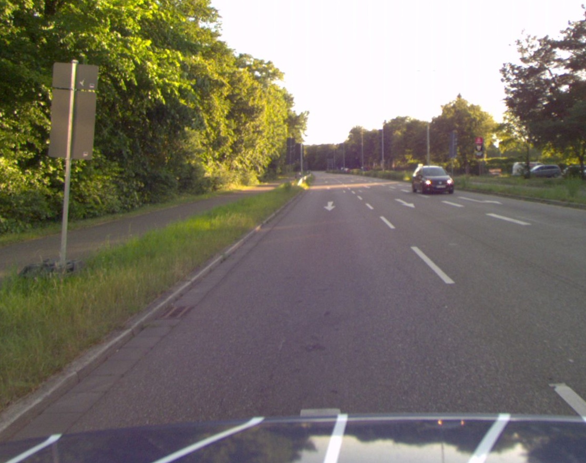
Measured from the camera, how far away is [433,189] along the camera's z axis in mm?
25810

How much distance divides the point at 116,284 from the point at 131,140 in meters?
12.2

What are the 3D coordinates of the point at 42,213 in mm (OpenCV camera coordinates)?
(-6108, -516, 12712)

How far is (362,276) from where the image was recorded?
751cm

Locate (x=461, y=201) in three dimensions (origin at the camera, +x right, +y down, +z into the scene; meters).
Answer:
(7.70, -1.39, 20.78)

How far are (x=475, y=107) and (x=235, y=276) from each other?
76.0 m

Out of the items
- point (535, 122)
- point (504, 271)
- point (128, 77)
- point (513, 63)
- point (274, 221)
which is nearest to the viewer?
point (504, 271)

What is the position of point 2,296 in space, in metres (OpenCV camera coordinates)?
(-3.30, 0.71, 6.07)

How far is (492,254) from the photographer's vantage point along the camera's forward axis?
28.2 ft

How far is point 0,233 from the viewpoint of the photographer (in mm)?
11473

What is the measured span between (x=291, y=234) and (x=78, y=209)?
6.11 m

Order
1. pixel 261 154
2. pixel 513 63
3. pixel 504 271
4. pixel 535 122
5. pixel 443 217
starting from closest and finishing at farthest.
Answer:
pixel 504 271 → pixel 443 217 → pixel 513 63 → pixel 535 122 → pixel 261 154

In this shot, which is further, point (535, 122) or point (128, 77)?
point (535, 122)

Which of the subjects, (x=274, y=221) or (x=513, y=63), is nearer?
(x=274, y=221)

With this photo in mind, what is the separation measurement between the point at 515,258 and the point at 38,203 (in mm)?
11167

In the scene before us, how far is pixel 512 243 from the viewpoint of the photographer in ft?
31.8

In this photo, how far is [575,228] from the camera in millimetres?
11111

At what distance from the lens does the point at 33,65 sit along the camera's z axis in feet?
37.4

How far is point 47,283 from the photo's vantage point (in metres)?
6.24

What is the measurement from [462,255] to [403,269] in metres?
1.59

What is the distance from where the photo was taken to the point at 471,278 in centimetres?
697

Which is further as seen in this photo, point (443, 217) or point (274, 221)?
point (274, 221)

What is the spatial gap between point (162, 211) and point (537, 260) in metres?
14.4
